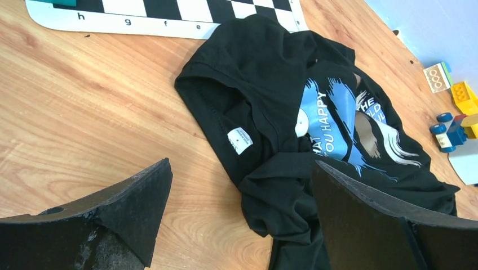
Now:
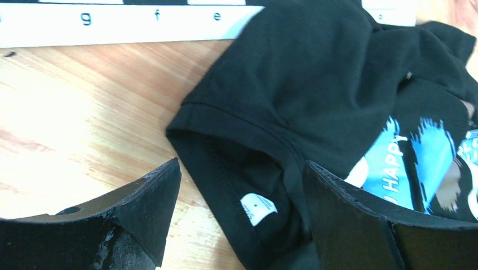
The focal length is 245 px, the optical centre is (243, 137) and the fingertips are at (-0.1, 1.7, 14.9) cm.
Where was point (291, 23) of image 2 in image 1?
[240, 27]
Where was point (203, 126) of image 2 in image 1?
[200, 73]
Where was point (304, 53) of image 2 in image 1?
[250, 40]
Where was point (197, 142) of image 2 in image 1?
[194, 90]
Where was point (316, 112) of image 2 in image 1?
[264, 70]
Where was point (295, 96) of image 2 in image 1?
[250, 62]
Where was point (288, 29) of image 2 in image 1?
[239, 29]
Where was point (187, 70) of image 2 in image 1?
[183, 53]
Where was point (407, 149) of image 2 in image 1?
[328, 101]
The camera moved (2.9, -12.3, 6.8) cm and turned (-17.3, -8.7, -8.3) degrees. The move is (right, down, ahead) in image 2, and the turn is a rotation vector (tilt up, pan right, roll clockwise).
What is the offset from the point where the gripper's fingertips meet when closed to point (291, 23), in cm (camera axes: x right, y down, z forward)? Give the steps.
In image 1: (240, 27)
Lens distortion: small
With the camera's turn undone = (240, 27) rotated by (17.3, 8.7, 8.3) degrees = (307, -78)
Disparity in y = -78 - 23 = -101 px
Pixels from centre = -78 - 137 = -215 px
Depth = (focal length * move down - pixels from centre * move ahead) / disparity = (245 * (-12.3) - (-215) * 6.8) / (-101) = (-3013.5 - (-1462)) / (-101) = -1551.5 / (-101) = 15.4 cm
Right of the camera = (x - centre x) * depth / focal length = (291 - 243) * 15.4 / 245 = 3.0 cm
Down from the camera = (y - centre y) * depth / focal length = (23 - 137) * 15.4 / 245 = -7.2 cm
Offset = (right, down, depth) - fingertips = (3.0, -7.2, 15.4) - (-0.1, 1.7, 14.9) = (3.1, -8.9, 0.5) cm
Between the fingers? no
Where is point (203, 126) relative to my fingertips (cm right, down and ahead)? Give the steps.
In image 1: (200, 73)
Lens distortion: small
With the camera's turn undone = (200, 73) rotated by (17.3, 8.7, 8.3) degrees = (251, -18)
Disparity in y = -18 - 126 = -144 px
Pixels from centre = -18 - 137 = -155 px
Depth = (focal length * move down - pixels from centre * move ahead) / disparity = (245 * (-12.3) - (-155) * 6.8) / (-144) = (-3013.5 - (-1054)) / (-144) = -1959.5 / (-144) = 13.6 cm
Right of the camera = (x - centre x) * depth / focal length = (203 - 243) * 13.6 / 245 = -2.2 cm
Down from the camera = (y - centre y) * depth / focal length = (126 - 137) * 13.6 / 245 = -0.6 cm
Offset = (right, down, depth) - fingertips = (-2.2, -0.6, 13.6) - (-0.1, 1.7, 14.9) = (-2.1, -2.3, -1.3) cm
Between the fingers? no
